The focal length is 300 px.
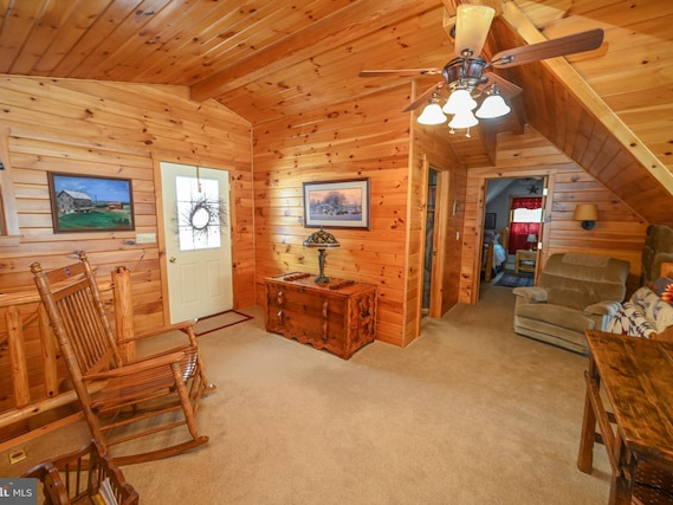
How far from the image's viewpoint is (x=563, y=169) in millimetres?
3842

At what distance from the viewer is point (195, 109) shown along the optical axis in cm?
362

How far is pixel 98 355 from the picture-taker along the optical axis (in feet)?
6.05

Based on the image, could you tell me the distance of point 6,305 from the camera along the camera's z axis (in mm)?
1575

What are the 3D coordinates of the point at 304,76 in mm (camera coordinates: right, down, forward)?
(-323, -1770, 2995)

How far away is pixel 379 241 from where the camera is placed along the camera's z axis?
317cm

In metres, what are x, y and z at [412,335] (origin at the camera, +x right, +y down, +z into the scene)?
(0.83, 0.91, 3.29)

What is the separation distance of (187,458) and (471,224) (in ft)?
14.6

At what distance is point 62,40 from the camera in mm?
2025

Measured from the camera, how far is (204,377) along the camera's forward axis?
7.22 ft

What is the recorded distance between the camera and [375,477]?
158 cm

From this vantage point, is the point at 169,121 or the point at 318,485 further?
the point at 169,121

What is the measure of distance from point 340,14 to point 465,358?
3.07 metres

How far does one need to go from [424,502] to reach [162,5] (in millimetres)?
3114

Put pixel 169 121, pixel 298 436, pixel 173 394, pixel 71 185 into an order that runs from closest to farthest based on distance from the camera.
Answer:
1. pixel 298 436
2. pixel 173 394
3. pixel 71 185
4. pixel 169 121

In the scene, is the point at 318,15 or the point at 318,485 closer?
the point at 318,485

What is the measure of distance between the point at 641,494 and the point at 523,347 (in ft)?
7.24

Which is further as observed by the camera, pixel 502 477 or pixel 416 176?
pixel 416 176

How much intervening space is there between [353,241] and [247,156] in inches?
82.3

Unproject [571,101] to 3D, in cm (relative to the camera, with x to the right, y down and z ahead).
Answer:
(174, -112, 223)

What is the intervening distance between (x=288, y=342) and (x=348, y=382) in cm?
97

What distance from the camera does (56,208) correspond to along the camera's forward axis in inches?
108

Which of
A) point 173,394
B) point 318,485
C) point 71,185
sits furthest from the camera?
point 71,185
